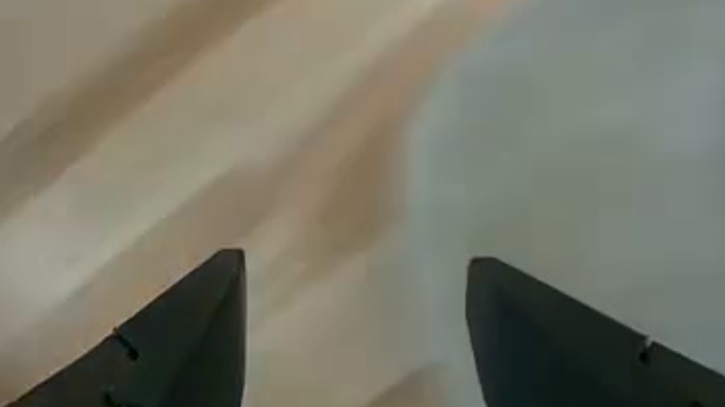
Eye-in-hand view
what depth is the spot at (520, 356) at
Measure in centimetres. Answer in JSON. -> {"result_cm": 9.0}
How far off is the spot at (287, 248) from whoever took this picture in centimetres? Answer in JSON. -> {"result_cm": 19.8}
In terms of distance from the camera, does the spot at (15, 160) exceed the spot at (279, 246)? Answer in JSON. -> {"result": false}
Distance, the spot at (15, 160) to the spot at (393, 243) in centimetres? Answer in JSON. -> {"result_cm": 10.9}
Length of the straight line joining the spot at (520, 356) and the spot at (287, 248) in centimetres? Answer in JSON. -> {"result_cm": 11.6}
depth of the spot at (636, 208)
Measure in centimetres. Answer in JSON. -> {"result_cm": 21.8}
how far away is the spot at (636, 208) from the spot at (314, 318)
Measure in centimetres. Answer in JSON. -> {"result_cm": 10.6}
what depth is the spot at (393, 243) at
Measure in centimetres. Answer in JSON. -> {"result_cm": 20.5}
